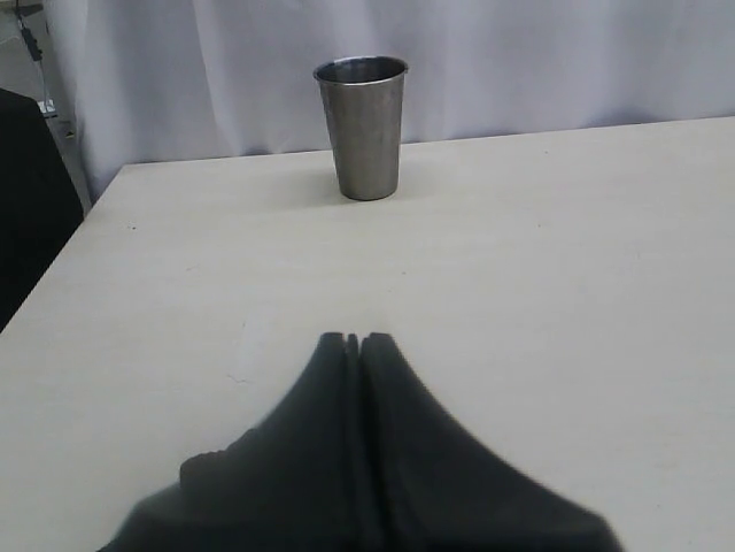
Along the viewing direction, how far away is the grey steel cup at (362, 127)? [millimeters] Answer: ~527 millimeters
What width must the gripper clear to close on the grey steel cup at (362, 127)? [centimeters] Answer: ~7.2 centimeters
